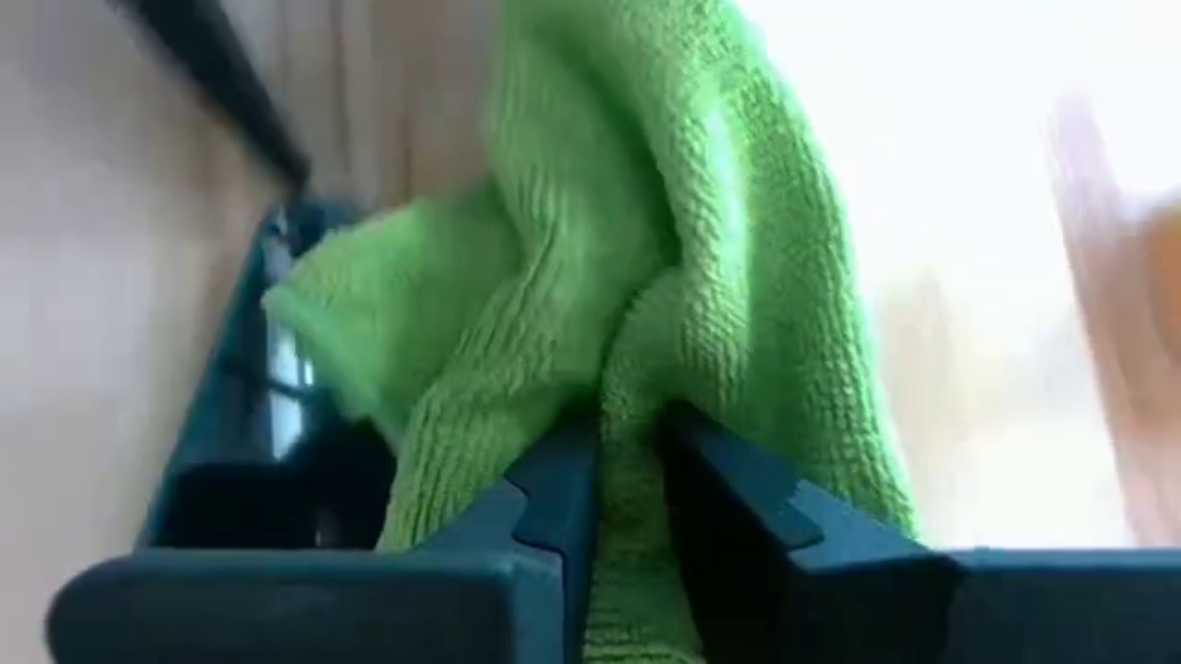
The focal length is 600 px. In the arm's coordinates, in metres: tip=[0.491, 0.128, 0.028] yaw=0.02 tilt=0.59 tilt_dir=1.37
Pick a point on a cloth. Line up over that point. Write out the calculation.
Cloth: pixel (630, 425)
Where the gripper would land: (645, 430)
Error right in the image ≈ -0.005 m
Error up in the image ≈ 0.000 m
Image right, in the arm's axes = (cos(yaw), sin(yaw)) = (cos(0.02), sin(0.02)) = (1.000, 0.020)
Image up, in the arm's axes = (-sin(yaw), cos(yaw)) = (-0.020, 1.000)
Move = error right · image right + error up · image up = -0.005 · (1.000, 0.020) + 0.000 · (-0.020, 1.000) = (-0.005, 0.000) m
Target = tip + move = (0.491, 0.128) + (-0.005, 0.000) = (0.486, 0.128) m
Distance to move = √((-0.005)² + 0.000²) = 0.005 m
Lined up before moving (within 0.02 m)? 0.005 < 0.02, so yes
